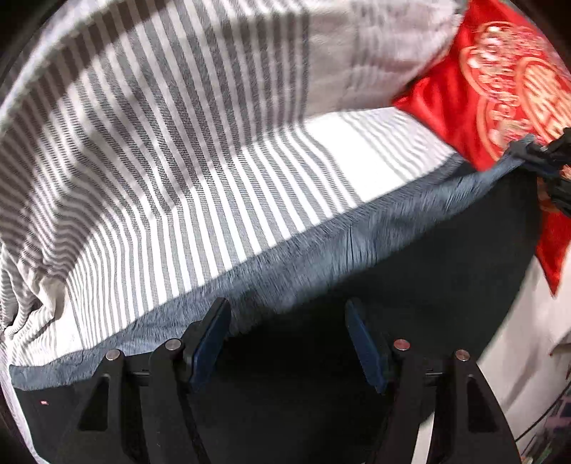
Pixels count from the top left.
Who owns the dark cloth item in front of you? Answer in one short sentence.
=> I can't tell from the photo who owns it.
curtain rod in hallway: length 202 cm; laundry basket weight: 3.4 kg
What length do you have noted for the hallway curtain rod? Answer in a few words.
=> 202 cm
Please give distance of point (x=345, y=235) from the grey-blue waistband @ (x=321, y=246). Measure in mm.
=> 20 mm
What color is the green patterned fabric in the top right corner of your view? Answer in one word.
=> Red
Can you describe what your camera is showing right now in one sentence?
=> A dark cloth item with a grey-blue band along its edge lies on striped fabric, with black gripper fingers in front and a patterned fabric in the top right corner.
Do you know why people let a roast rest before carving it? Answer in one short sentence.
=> Resting helps the meat hold on to its juices when it is cut.
